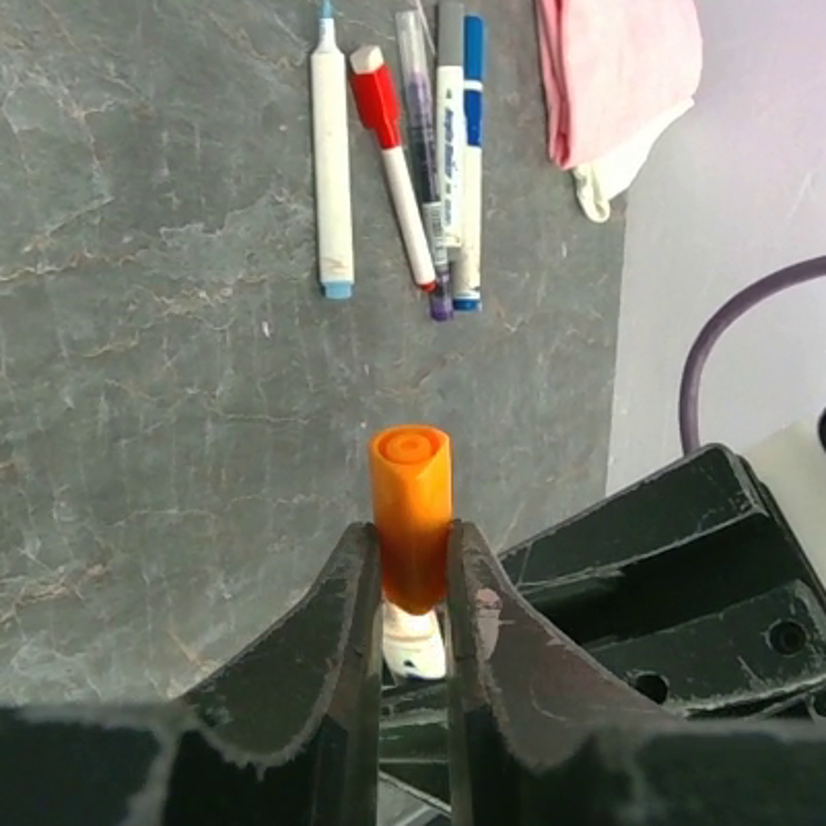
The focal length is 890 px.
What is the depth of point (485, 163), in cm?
48.5
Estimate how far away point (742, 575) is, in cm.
21.3
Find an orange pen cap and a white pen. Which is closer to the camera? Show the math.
Orange pen cap: at (408, 448), depth ~ 13.1 cm
White pen: at (324, 60), depth ~ 33.5 cm
Compare the depths: 13.1 < 33.5
Answer: orange pen cap
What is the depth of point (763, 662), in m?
0.193
